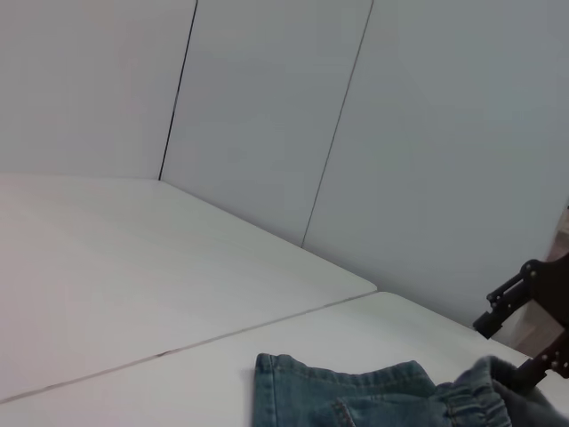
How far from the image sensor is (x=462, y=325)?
86.5cm

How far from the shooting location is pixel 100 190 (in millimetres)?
1024

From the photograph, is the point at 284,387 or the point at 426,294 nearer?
the point at 284,387

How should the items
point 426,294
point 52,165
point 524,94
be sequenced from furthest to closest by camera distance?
point 52,165, point 426,294, point 524,94

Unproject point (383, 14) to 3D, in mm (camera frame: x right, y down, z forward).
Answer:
(175, -337, 908)

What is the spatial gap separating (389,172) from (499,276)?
9.41 inches

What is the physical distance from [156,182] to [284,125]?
1.107 feet

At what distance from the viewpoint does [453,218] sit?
2.828 feet

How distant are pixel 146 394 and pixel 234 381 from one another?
8.7 centimetres

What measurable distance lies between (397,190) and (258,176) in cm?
29.4

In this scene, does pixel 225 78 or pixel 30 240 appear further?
pixel 225 78

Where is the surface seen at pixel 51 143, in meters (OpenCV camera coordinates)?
(-0.411, -0.134, 0.991)

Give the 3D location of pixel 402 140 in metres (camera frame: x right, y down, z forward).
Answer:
(0.206, -0.128, 0.903)

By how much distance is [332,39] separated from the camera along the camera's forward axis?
3.156ft

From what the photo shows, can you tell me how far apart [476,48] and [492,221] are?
0.264 meters

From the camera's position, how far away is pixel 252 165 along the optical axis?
1083 millimetres

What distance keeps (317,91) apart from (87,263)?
522mm

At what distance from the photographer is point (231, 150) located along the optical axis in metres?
1.109

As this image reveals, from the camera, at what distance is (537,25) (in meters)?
0.778

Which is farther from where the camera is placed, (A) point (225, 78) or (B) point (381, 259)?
(A) point (225, 78)

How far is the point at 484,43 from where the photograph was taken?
821 millimetres

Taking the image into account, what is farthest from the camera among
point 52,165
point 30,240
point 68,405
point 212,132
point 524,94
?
point 212,132

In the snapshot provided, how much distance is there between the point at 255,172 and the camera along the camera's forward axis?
3.543ft
